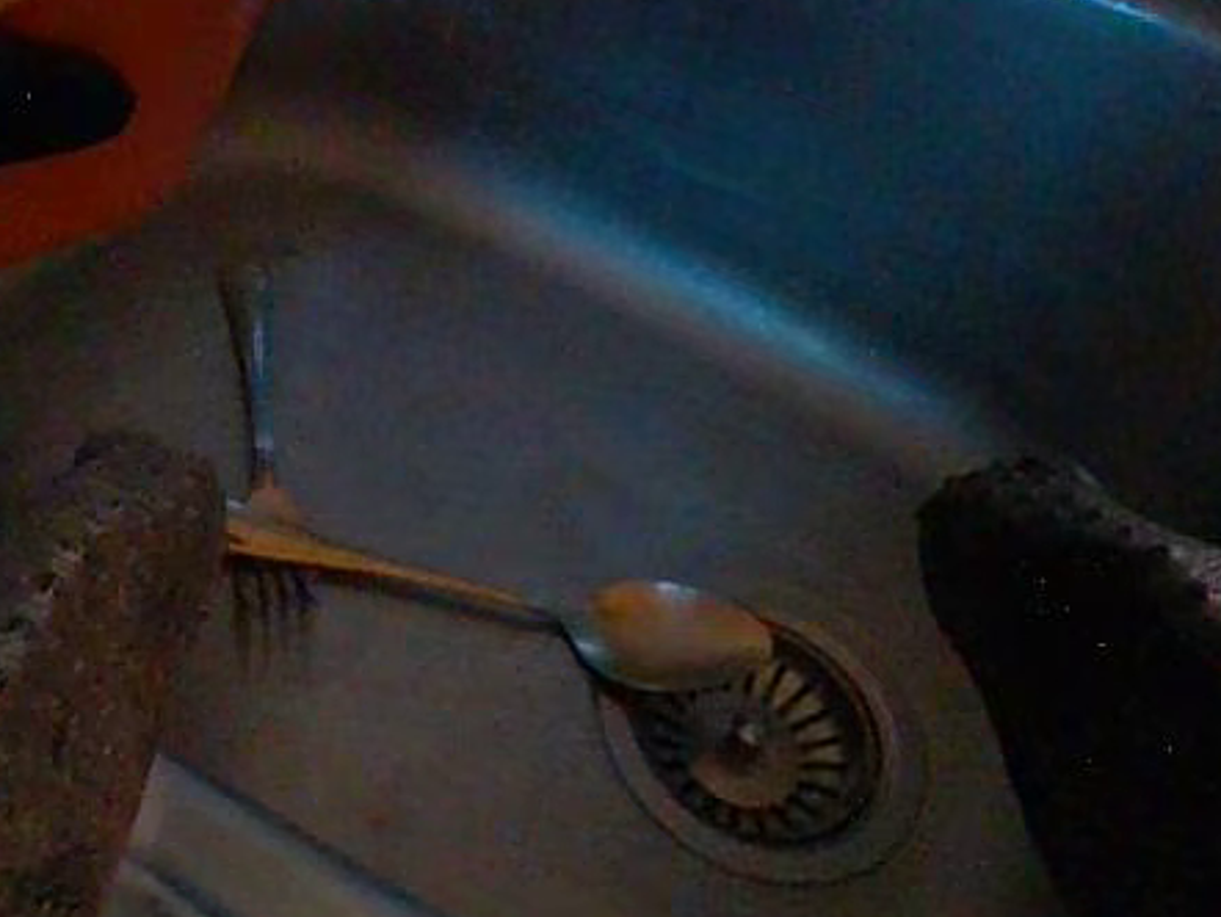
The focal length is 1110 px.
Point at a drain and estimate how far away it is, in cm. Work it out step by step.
Pixel: (785, 771)
Opposite edges: (735, 681), (819, 880)
Size in pixels = sqrt((819 - 735)^2 + (880 - 681)^2) = 216 px
Physical size ≈ 6.4 cm
Distance from the camera = focal length * physical size / size in pixels = 1110 * 6.4 / 216 = 32.9 cm
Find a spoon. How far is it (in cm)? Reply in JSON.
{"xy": [645, 633], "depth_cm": 35.9}
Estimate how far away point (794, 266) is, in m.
0.43
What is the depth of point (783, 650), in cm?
37.2
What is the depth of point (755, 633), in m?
0.36
